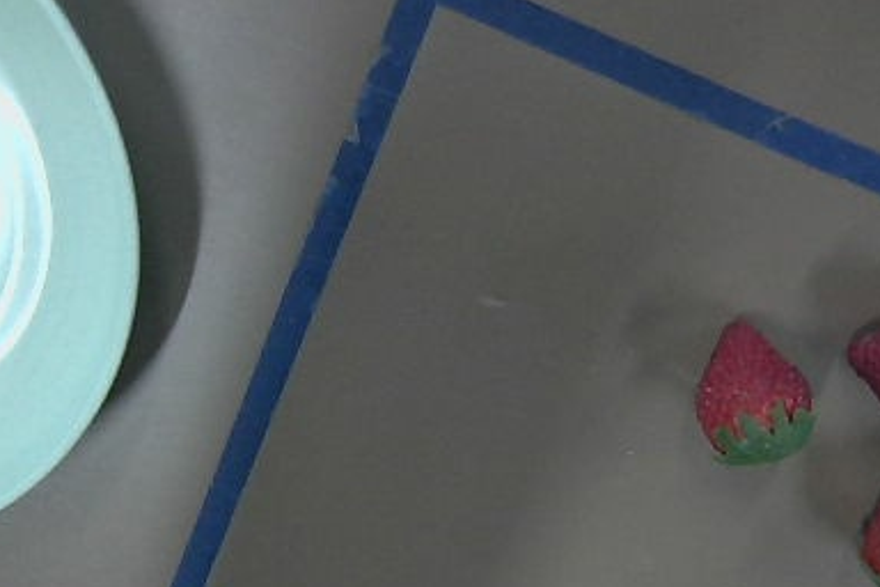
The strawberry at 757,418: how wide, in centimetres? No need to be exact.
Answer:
3 centimetres
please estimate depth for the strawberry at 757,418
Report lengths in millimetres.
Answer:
284 millimetres
